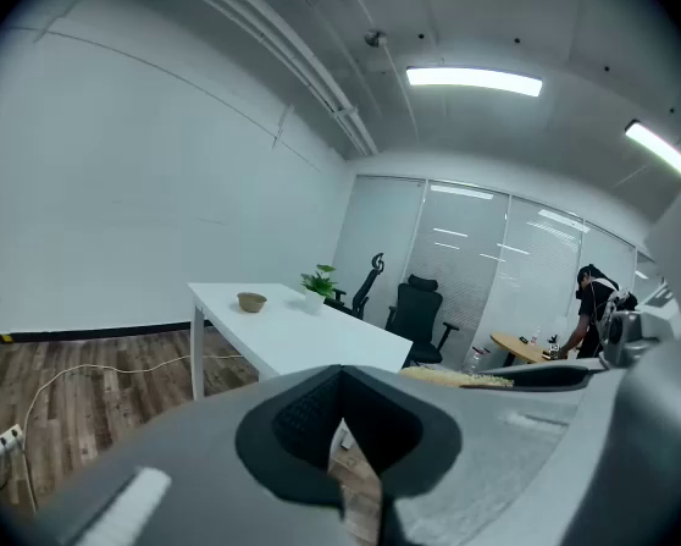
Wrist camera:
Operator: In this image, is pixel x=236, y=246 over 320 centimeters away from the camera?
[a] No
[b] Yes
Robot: a
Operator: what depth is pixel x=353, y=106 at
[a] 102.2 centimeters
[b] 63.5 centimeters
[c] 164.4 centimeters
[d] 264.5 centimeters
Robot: c
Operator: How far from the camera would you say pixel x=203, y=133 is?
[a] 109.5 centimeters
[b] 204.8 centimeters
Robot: a
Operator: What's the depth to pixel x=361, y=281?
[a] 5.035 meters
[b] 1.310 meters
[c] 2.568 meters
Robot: c
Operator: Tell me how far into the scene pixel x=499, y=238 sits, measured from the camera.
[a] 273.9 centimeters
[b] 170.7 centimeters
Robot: b
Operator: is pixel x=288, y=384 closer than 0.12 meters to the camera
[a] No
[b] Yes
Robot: b
